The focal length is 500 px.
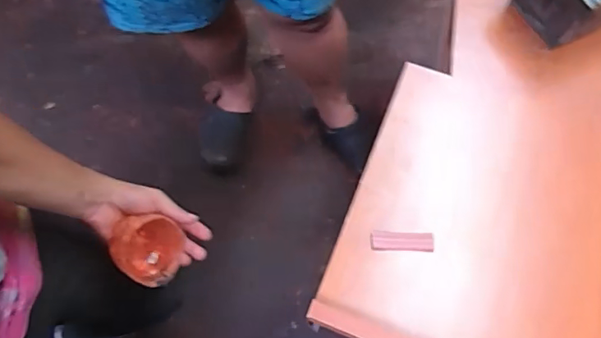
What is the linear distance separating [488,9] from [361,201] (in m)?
0.37

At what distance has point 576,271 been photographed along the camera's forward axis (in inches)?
23.00

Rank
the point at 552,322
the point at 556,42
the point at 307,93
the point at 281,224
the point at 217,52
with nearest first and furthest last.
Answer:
the point at 552,322 < the point at 556,42 < the point at 217,52 < the point at 281,224 < the point at 307,93

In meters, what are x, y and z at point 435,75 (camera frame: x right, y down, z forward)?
(0.188, -0.129, 0.699)

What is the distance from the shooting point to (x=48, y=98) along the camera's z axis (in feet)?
4.92

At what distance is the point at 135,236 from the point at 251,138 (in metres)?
0.80

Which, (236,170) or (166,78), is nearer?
(236,170)

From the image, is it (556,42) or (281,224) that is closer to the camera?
(556,42)

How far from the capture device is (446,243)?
1.977 ft

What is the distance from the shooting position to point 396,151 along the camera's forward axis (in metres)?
0.66

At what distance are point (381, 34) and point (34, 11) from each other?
1150mm

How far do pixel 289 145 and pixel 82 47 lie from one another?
0.77 metres

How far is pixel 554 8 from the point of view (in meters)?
0.69

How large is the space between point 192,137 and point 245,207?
10.45 inches

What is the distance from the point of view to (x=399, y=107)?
683 millimetres

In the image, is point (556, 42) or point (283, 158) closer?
point (556, 42)

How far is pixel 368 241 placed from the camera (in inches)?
23.79

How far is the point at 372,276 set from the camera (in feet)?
1.93

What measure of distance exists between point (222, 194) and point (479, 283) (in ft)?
2.90

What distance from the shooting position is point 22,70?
1.54m

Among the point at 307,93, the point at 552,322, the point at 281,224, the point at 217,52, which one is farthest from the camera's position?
the point at 307,93

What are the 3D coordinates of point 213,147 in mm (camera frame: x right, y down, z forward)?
(-244, -61, 1406)

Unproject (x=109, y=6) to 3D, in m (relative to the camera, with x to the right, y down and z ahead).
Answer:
(-0.332, -0.284, 0.877)
